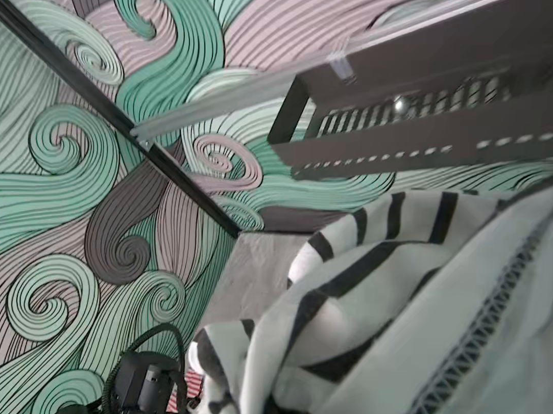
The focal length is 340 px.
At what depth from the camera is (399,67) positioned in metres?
0.41

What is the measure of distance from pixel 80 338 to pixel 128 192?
0.32 meters

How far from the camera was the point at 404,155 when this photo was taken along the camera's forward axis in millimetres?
334

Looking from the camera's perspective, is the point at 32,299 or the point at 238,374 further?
the point at 32,299

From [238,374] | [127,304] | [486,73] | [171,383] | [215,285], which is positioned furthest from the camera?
[215,285]

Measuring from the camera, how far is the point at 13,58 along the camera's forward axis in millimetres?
616

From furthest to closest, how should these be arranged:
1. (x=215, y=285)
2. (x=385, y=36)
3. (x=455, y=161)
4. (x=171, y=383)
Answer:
(x=215, y=285) > (x=171, y=383) > (x=385, y=36) > (x=455, y=161)

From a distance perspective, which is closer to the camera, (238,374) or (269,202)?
(238,374)

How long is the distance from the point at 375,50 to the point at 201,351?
0.39 m

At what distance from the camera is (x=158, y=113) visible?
714 millimetres

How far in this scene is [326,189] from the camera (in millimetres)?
730

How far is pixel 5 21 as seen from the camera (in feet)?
1.97

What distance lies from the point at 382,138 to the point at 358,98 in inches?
5.63

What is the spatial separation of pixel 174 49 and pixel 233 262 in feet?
1.77

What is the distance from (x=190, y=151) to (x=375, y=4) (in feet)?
1.67

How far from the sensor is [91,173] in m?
0.72

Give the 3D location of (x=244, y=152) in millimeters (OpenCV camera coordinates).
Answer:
(-68, -108, 727)

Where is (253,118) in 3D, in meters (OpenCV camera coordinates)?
(-0.045, -0.153, 0.640)

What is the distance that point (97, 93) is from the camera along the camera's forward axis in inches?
28.26

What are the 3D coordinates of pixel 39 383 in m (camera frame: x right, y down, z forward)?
(-0.472, 0.330, 0.634)

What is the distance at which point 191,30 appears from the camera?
51.5cm

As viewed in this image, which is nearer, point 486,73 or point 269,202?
point 486,73

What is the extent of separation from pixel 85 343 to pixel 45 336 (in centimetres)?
8.3
